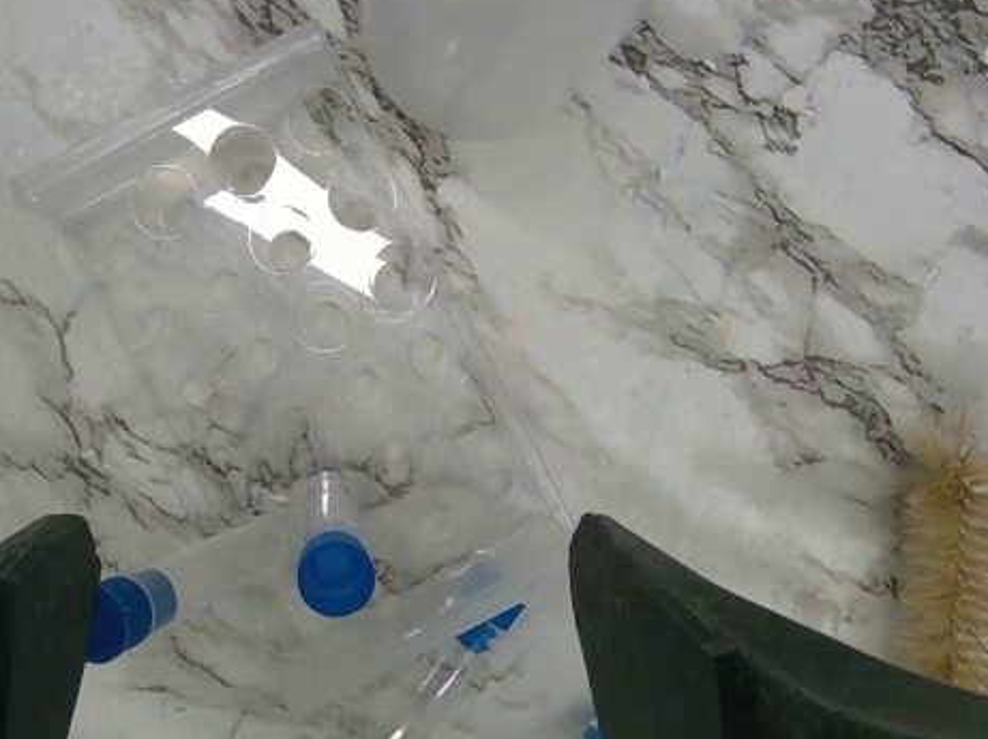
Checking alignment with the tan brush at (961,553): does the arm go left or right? Right.
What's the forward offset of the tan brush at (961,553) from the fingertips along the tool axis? 3.6cm.
